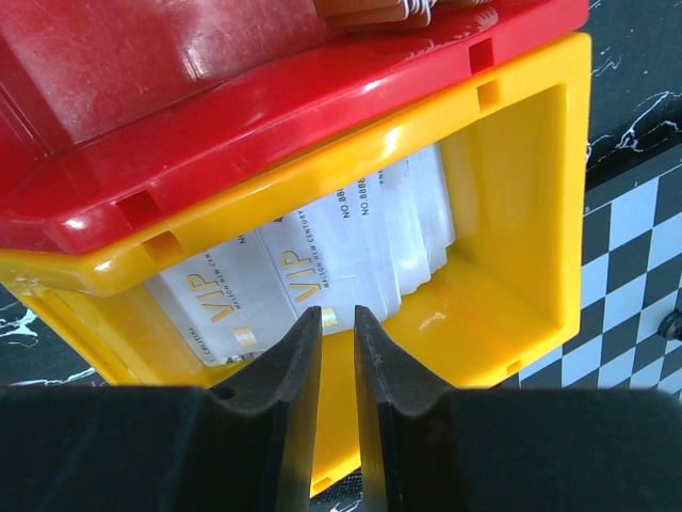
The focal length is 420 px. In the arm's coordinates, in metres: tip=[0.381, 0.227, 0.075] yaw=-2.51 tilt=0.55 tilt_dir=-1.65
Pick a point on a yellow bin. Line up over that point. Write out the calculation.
Yellow bin: at (501, 306)
Where the gripper would land: (313, 281)
Error right in the image ≈ 0.078 m
Error up in the image ≈ -0.016 m
Image right, in the arm's axes = (cos(yaw), sin(yaw)) = (cos(-2.51), sin(-2.51)) = (-0.807, -0.590)
Image up, in the arm's axes = (-sin(yaw), cos(yaw)) = (0.590, -0.807)
Move = error right · image right + error up · image up = 0.078 · (-0.807, -0.590) + (-0.016) · (0.590, -0.807) = (-0.072, -0.033) m
Target = tip + move = (0.381, 0.227) + (-0.072, -0.033) = (0.309, 0.194) m
Length of the move = √((-0.072)² + (-0.033)²) = 0.079 m
Lined up already (within 0.02 m)? 0.079 ≥ 0.02, so no
